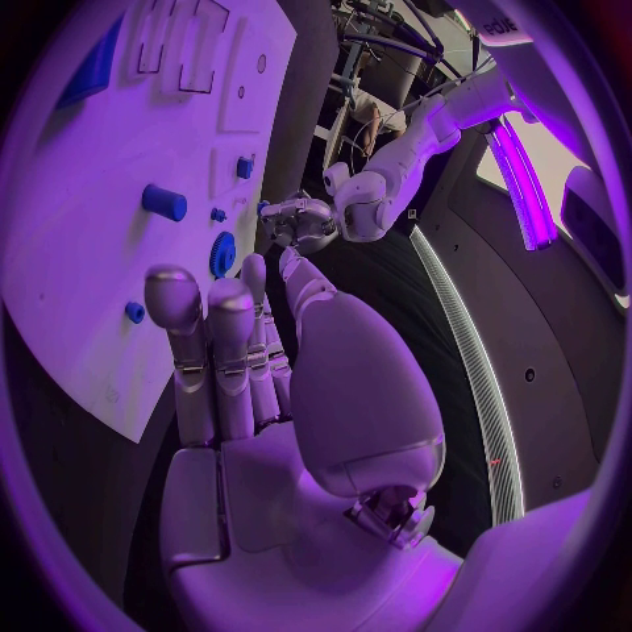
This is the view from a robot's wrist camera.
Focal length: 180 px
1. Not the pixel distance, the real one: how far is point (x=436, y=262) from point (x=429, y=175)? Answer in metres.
1.443
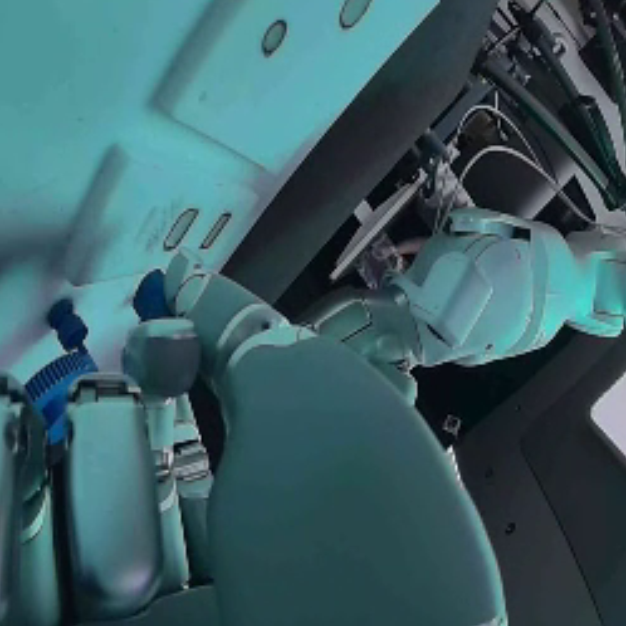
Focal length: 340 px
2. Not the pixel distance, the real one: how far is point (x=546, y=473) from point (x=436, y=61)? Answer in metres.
2.439
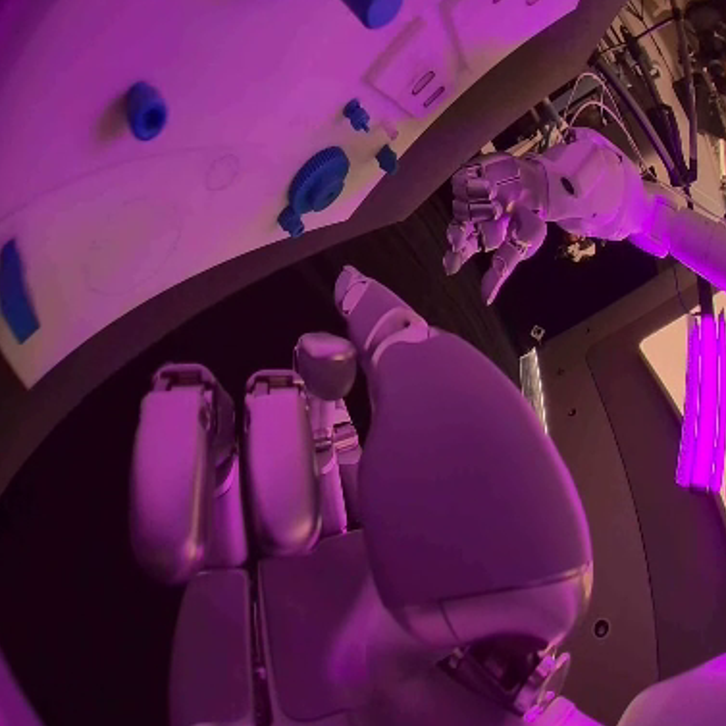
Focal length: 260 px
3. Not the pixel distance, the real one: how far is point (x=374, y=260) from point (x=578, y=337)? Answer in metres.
2.705
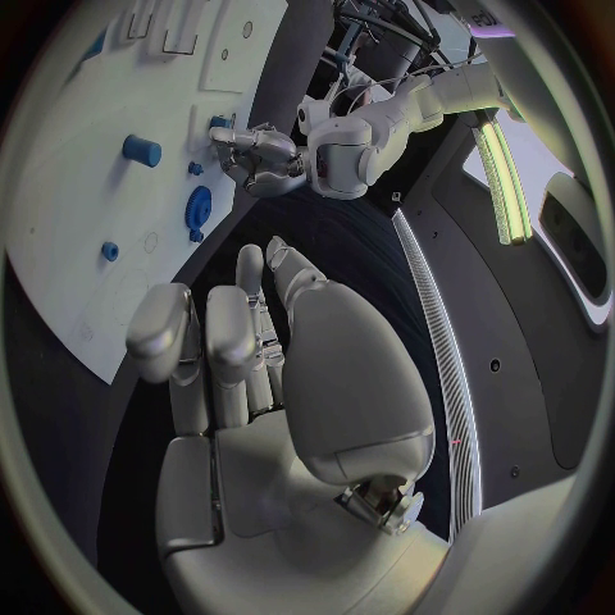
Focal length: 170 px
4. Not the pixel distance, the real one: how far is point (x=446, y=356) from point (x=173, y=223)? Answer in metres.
1.872
